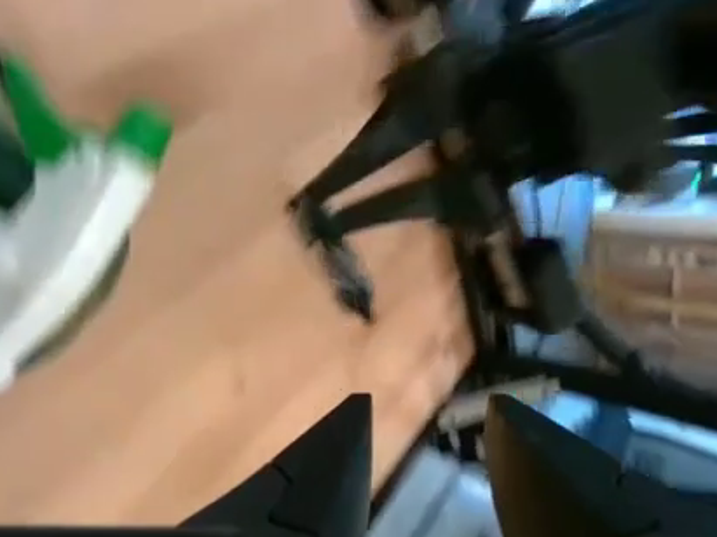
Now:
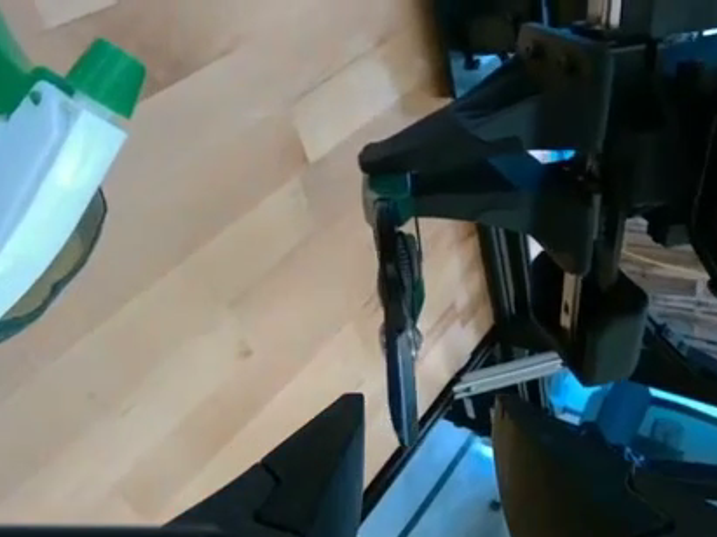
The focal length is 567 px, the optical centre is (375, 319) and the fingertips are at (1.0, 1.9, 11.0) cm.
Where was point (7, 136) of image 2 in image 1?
[52, 187]
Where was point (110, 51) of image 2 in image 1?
[145, 114]
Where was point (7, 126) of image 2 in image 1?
[51, 175]
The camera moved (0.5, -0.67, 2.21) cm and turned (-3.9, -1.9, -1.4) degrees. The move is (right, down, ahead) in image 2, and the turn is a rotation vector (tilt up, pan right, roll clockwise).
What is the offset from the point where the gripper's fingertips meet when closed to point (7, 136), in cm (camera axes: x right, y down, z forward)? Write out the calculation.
In image 1: (52, 187)
Lens distortion: small
With the camera's turn undone = (52, 187) rotated by (3.9, 1.9, 1.4) degrees = (74, 141)
Disparity in x = 74 - 7 = 67 px
Pixels from centre = 74 - 375 = -301 px
Depth = (focal length * move right - pixels from centre * move ahead) / disparity = (567 * 0.5 - (-301) * 2.21) / 67 = (283.5 - (-665.21)) / 67 = 948.71 / 67 = 14.2 cm
Right of the camera = (x - centre x) * depth / focal length = (7 - 375) * 14.2 / 567 = -9.2 cm
Down from the camera = (y - centre y) * depth / focal length = (136 - 319) * 14.2 / 567 = -4.6 cm
From the fingertips = (right, down, depth) - fingertips = (-9.2, -4.6, 14.2) - (1.0, 1.9, 11.0) = (-10.2, -6.5, 3.2) cm
Would closing now pinch that exact spot? no
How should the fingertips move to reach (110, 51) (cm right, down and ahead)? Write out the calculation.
In image 1: (145, 114)
Lens distortion: small
With the camera's turn undone = (145, 114) rotated by (3.9, 1.9, 1.4) degrees = (166, 67)
Disparity in x = 166 - 110 = 56 px
Pixels from centre = 166 - 375 = -209 px
Depth = (focal length * move right - pixels from centre * move ahead) / disparity = (567 * 0.5 - (-209) * 2.21) / 56 = (283.5 - (-461.89)) / 56 = 745.39 / 56 = 13.3 cm
Right of the camera = (x - centre x) * depth / focal length = (110 - 375) * 13.3 / 567 = -6.2 cm
Down from the camera = (y - centre y) * depth / focal length = (51 - 319) * 13.3 / 567 = -6.3 cm
From the fingertips = (right, down, depth) - fingertips = (-6.2, -6.3, 13.3) - (1.0, 1.9, 11.0) = (-7.2, -8.2, 2.3) cm
Would closing now pinch that exact spot? no
